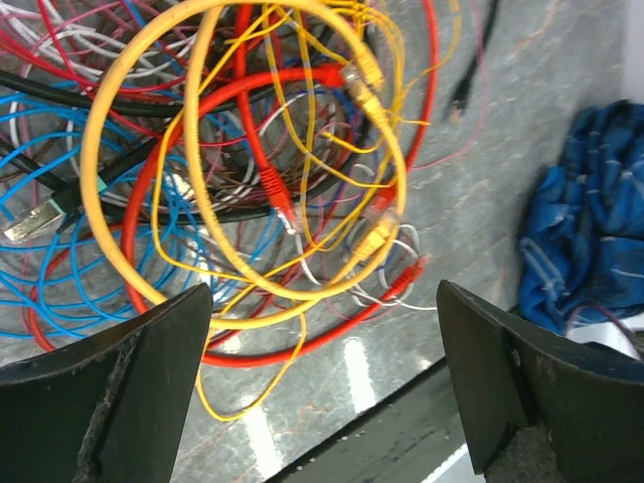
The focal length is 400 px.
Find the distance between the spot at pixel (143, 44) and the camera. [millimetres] 157 millimetres.
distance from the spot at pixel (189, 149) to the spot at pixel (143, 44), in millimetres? 44 millimetres.
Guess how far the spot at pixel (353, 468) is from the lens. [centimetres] 34.4 centimetres.
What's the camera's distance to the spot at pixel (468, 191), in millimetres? 368 millimetres.
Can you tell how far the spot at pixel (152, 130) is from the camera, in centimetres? 18.9 centimetres.
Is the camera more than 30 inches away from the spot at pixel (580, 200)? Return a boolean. False
